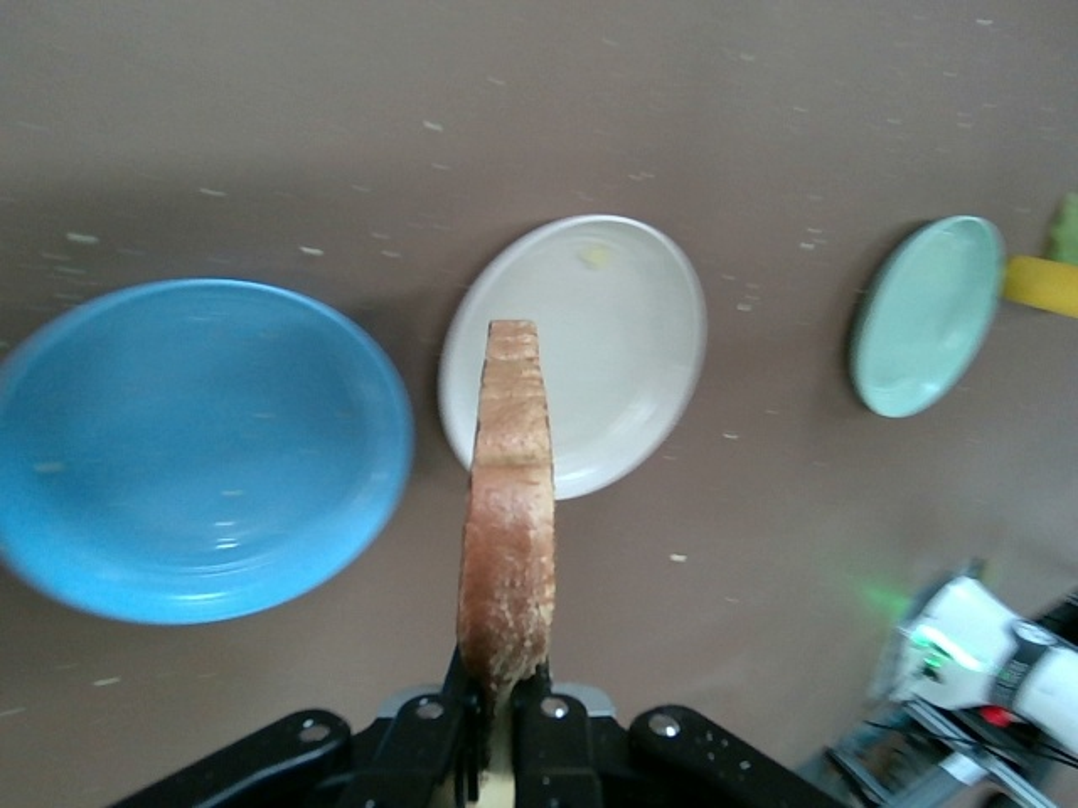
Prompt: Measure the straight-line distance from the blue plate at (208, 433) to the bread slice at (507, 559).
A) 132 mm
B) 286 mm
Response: B

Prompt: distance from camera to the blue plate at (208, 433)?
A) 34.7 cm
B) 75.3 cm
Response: A

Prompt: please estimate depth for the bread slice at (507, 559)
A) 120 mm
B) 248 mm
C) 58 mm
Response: A

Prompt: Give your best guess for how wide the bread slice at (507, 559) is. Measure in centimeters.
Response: 1.6 cm

